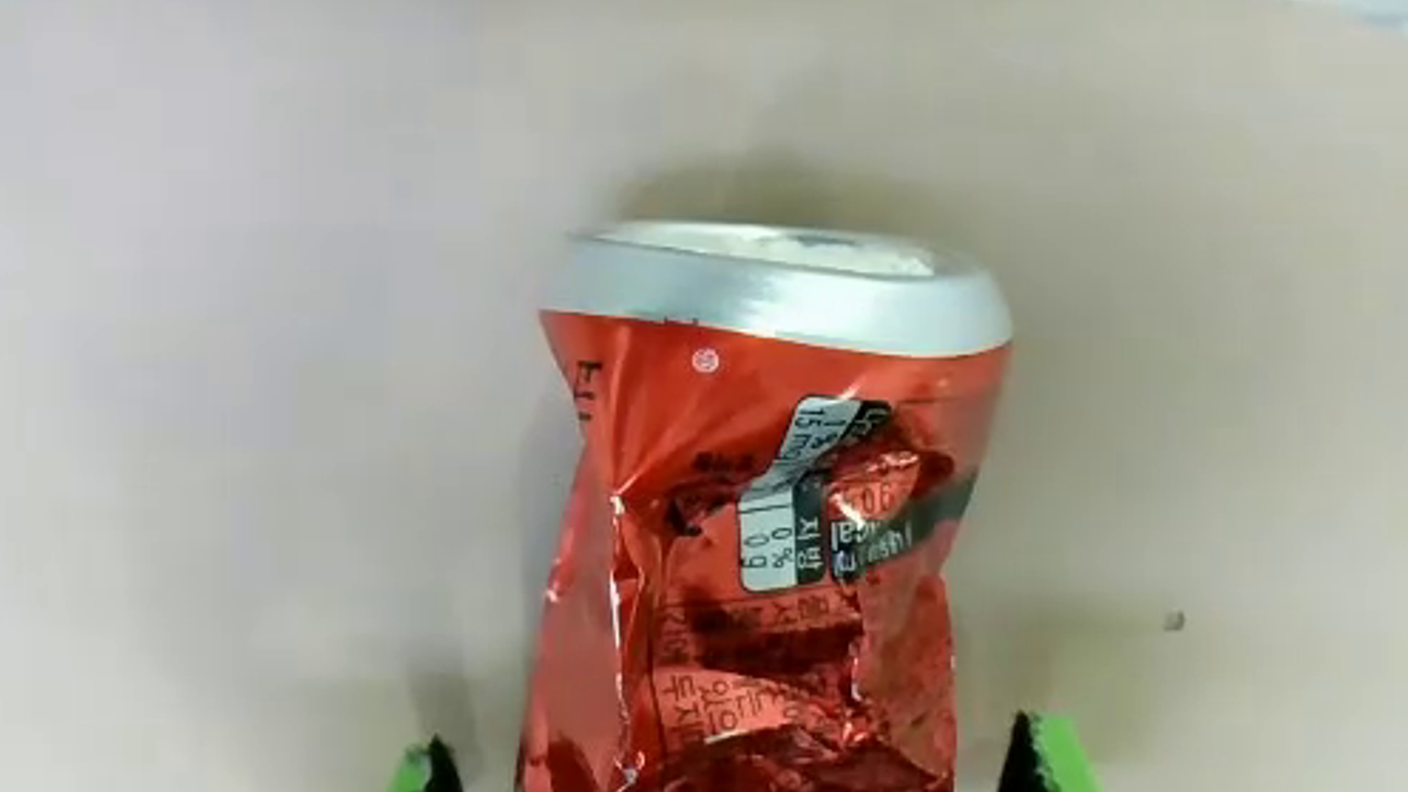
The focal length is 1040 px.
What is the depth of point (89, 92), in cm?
11.6
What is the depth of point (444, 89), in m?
0.12
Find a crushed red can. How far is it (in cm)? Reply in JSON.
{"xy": [748, 722], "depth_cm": 10.2}
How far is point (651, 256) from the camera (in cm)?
8.8
